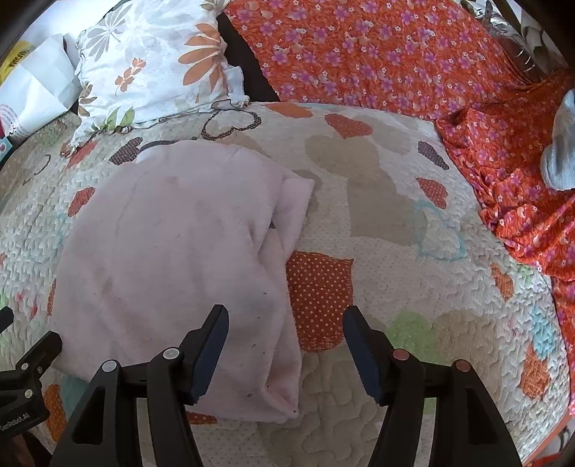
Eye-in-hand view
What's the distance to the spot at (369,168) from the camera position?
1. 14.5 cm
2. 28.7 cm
2.
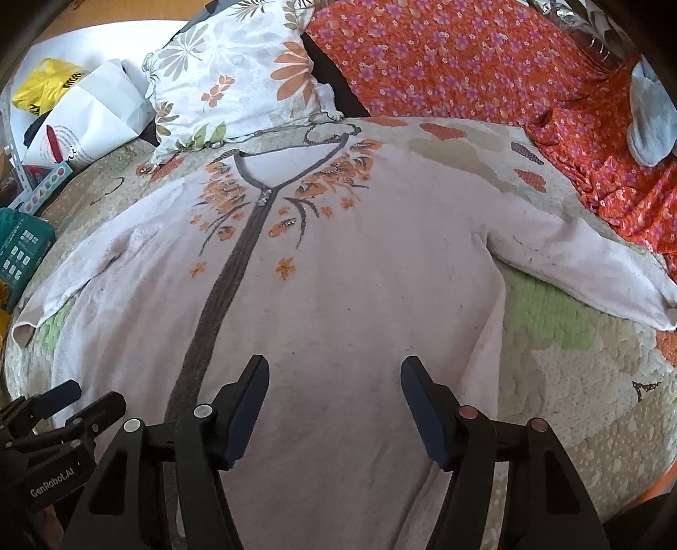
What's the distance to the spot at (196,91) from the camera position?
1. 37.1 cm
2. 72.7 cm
1.
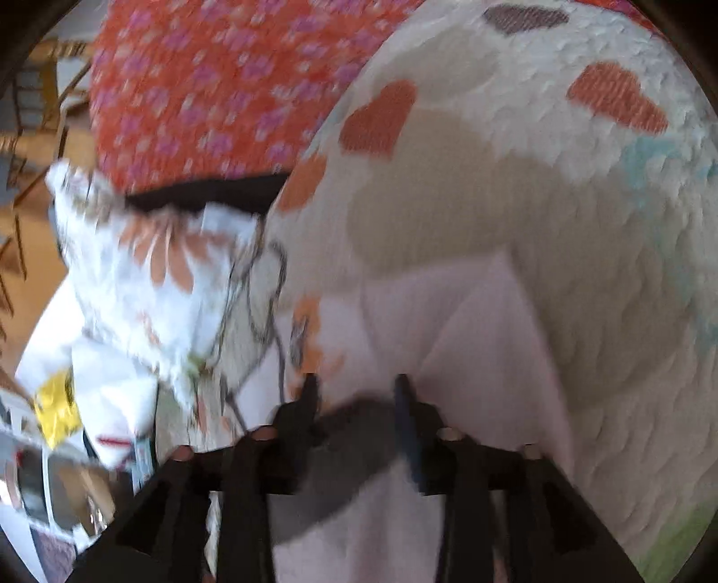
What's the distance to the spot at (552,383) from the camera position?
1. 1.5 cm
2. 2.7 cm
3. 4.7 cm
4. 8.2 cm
4.
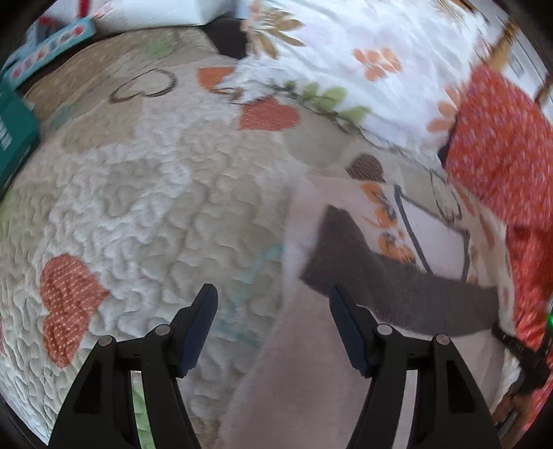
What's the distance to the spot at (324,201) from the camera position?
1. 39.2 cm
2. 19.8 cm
2.
